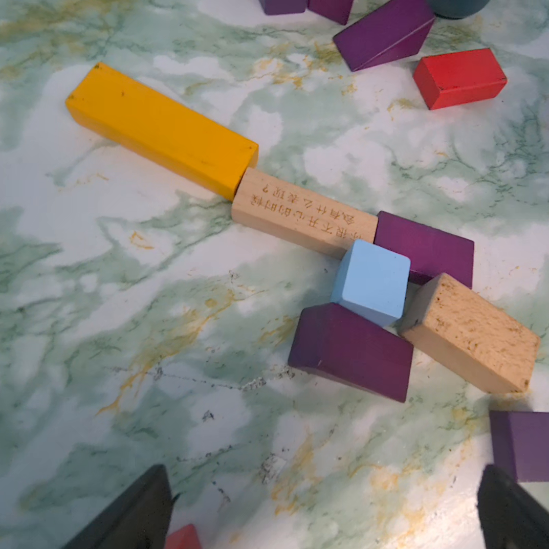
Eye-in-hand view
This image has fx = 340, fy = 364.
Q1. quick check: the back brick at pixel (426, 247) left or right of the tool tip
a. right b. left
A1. a

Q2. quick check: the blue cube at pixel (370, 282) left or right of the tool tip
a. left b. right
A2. b

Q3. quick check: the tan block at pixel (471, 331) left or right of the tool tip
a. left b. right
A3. b

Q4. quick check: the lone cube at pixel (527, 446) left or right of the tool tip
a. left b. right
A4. b

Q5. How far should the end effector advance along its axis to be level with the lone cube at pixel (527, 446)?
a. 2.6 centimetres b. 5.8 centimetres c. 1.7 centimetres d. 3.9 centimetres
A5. b

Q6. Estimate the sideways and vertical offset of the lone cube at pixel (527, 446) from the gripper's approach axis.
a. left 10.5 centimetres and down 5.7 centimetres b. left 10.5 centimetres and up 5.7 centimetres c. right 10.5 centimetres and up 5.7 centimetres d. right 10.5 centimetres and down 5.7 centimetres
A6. d

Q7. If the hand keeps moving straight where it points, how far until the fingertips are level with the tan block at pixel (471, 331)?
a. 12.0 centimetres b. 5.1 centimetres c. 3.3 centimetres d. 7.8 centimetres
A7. d

